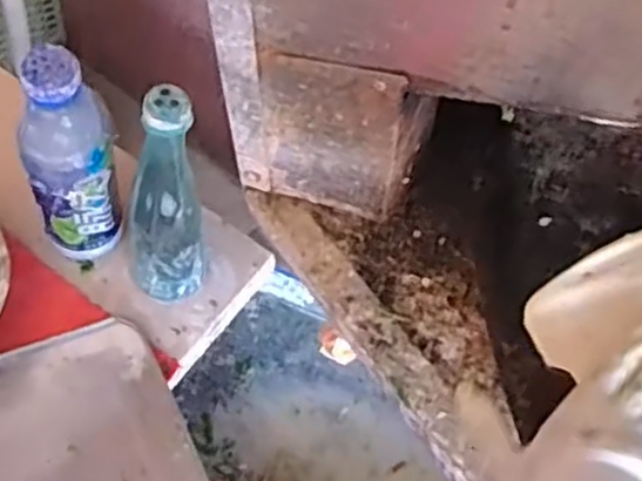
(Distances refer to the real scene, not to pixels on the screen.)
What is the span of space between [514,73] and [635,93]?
0.209 feet

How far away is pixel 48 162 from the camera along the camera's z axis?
572 millimetres

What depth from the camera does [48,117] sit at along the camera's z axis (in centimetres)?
55.5

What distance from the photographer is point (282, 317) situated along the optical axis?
3.226ft

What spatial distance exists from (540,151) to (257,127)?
0.652ft

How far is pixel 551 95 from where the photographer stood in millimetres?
474

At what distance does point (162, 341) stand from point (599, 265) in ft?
1.141

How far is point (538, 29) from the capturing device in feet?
1.411

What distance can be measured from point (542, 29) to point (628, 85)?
0.204 feet

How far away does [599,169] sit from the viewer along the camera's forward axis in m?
0.580

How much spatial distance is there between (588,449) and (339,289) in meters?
0.229

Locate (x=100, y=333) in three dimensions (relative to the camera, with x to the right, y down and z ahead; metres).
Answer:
(-0.193, 0.081, 0.657)

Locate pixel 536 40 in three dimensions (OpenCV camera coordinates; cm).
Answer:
(10.7, -10.0, 43.7)

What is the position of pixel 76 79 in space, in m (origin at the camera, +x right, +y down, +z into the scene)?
(-0.171, -0.111, 0.542)

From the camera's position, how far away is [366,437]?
36.74 inches

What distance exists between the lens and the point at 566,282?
543mm

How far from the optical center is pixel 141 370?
64.3cm
